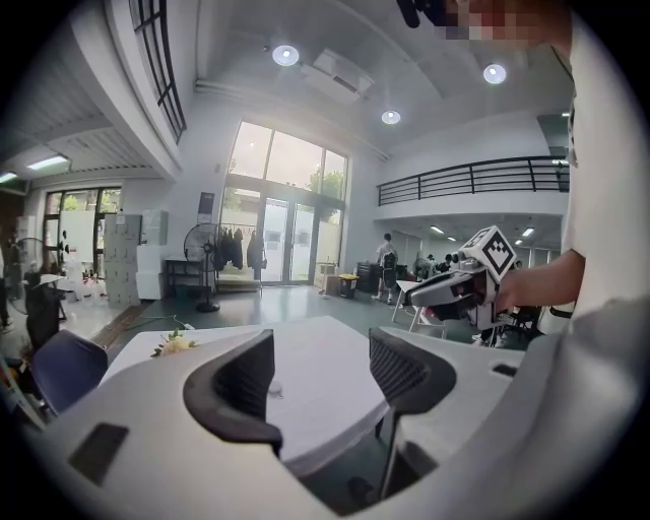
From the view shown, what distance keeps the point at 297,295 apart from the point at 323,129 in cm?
524.5

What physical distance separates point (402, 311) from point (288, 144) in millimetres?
5405

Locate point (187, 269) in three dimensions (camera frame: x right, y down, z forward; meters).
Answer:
(-2.825, 0.261, 2.556)

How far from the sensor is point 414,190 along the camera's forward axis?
423.8 cm

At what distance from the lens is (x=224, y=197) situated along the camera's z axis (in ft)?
10.425

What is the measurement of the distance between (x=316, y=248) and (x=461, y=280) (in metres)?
4.545

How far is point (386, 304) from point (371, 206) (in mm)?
3564

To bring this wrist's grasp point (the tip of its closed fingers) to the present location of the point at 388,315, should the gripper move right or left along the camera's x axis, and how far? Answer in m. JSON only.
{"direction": "right", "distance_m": 1.336}

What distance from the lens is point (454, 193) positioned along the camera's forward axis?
10.396ft

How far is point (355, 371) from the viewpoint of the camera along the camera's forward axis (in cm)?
53.8

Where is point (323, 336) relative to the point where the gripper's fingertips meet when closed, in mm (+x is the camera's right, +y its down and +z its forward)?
(-7, 387, 677)

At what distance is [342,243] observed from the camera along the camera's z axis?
5058 mm

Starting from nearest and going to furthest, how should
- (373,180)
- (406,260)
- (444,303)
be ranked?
(444,303)
(373,180)
(406,260)

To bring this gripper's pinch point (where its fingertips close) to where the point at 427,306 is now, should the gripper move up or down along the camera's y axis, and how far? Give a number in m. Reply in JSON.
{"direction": "down", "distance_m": 0.026}

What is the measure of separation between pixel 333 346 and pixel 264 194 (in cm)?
399.4

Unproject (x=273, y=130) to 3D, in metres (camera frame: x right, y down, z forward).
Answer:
(-1.431, -3.661, 3.548)

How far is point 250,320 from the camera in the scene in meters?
2.192

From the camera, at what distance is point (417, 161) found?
13.442ft

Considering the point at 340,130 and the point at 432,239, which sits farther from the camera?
the point at 432,239

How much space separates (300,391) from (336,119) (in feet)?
20.057

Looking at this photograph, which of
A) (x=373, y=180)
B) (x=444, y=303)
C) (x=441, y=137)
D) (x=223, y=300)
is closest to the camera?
(x=444, y=303)

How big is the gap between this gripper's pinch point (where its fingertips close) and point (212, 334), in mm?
846

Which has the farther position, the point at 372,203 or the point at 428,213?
the point at 372,203

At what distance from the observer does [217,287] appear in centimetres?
310.8

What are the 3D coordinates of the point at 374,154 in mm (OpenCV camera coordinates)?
(2009, -4050, 5217)

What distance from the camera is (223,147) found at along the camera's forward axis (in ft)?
9.050

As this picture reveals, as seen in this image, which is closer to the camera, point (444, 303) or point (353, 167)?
point (444, 303)
